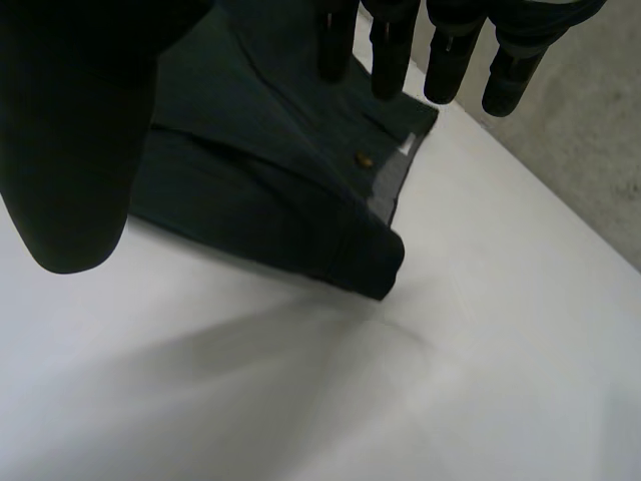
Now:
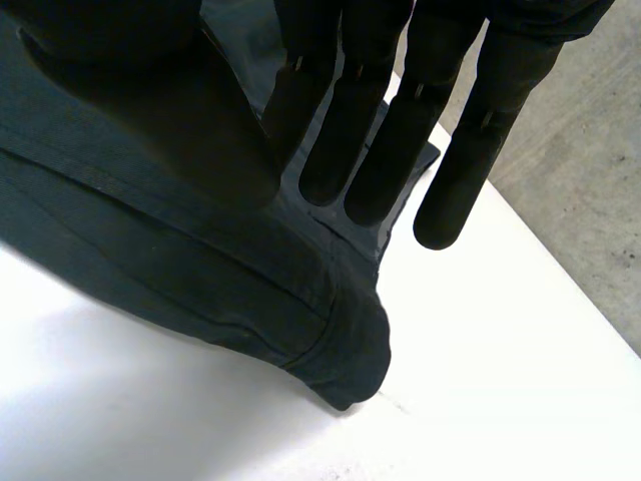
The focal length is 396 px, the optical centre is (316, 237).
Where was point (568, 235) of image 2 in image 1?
[573, 177]
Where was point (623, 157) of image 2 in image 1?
[619, 95]
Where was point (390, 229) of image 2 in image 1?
[396, 198]
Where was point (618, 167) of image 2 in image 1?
[615, 105]
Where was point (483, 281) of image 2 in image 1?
[488, 230]
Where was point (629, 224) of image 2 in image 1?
[630, 159]
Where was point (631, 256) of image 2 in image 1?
[634, 188]
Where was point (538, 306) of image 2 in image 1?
[543, 246]
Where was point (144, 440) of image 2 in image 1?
[231, 372]
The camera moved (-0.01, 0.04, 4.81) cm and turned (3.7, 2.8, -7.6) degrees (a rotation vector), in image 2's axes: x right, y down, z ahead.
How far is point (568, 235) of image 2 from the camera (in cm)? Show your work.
Same point in image 1: (573, 177)
Lens distortion: small
With the camera's turn undone = (573, 177) rotated by (-3.7, -2.8, 7.6) degrees = (549, 236)
Parallax in x = 549 - 568 = -19 px
Pixels from centre = 549 - 316 = 233 px
Depth = (focal length * move right - pixels from centre * move ahead) / parallax = (396 * (-0.01) - 233 * 4.81) / (-19) = (-3.96 - 1120.73) / (-19) = -1124.69 / (-19) = 59.2 cm
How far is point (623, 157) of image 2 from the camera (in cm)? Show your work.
Same point in image 1: (619, 95)
Lens distortion: small
With the camera's turn undone = (619, 95) rotated by (-3.7, -2.8, 7.6) degrees = (598, 165)
Parallax in x = 598 - 623 = -25 px
Pixels from centre = 598 - 316 = 282 px
Depth = (focal length * move right - pixels from centre * move ahead) / parallax = (396 * (-0.01) - 282 * 4.81) / (-25) = (-3.96 - 1356.42) / (-25) = -1360.38 / (-25) = 54.4 cm
